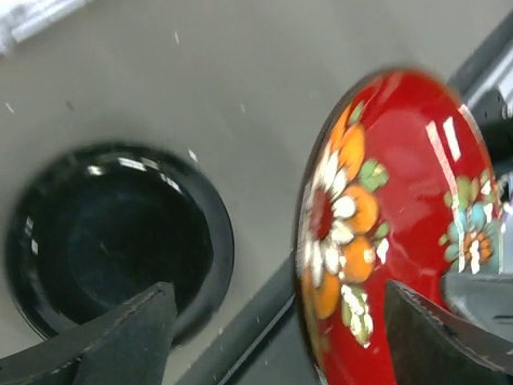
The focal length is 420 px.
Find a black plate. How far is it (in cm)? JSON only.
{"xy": [119, 238], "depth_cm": 28.9}
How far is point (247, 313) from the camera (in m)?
0.353
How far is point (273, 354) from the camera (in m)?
0.360
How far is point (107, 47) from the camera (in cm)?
29.1
